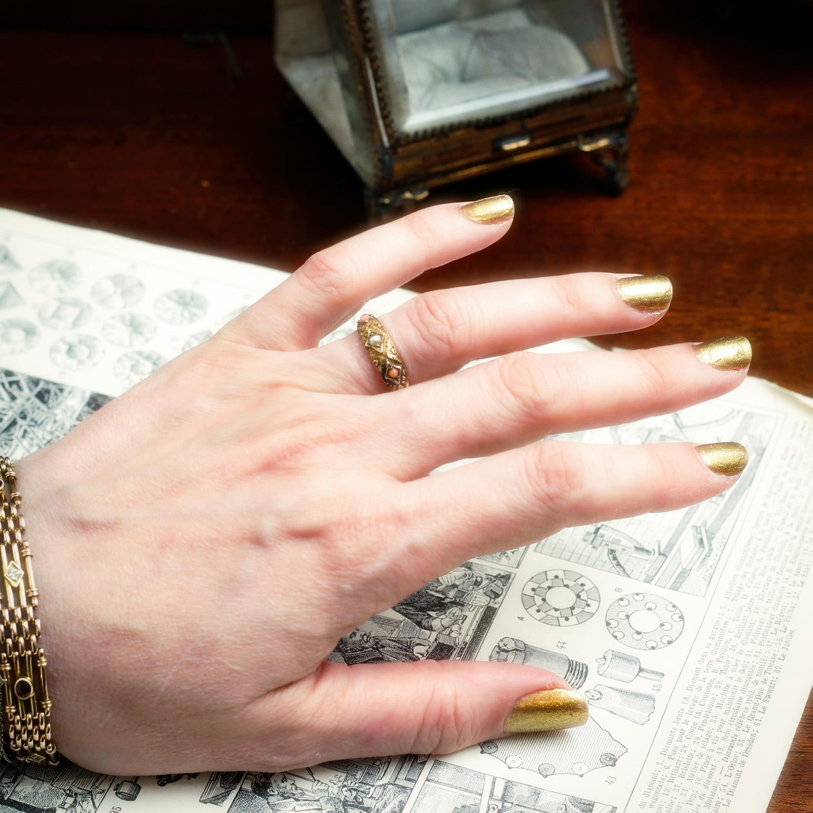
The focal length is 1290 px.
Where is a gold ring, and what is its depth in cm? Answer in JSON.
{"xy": [382, 352], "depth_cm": 30.1}
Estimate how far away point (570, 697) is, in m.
0.285
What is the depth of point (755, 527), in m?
0.319
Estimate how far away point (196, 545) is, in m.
0.278
